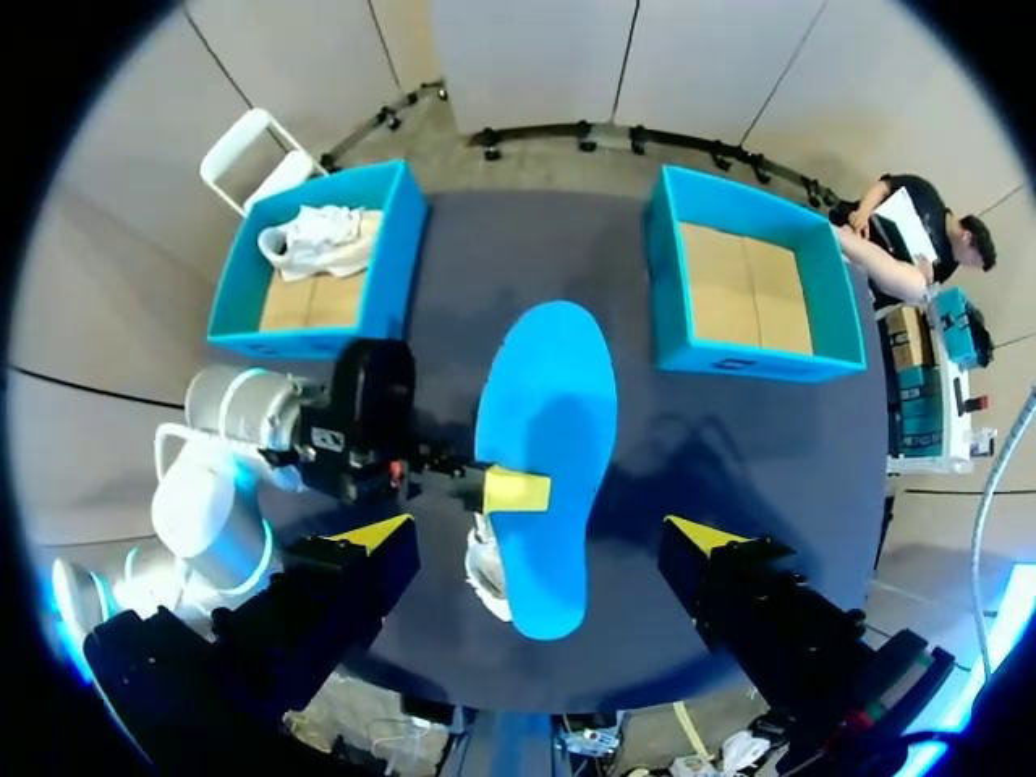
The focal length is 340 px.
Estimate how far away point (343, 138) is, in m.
1.372
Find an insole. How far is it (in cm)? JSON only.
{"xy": [547, 408], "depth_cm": 21.3}
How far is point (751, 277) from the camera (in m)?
0.532
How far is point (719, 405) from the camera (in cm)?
50.7
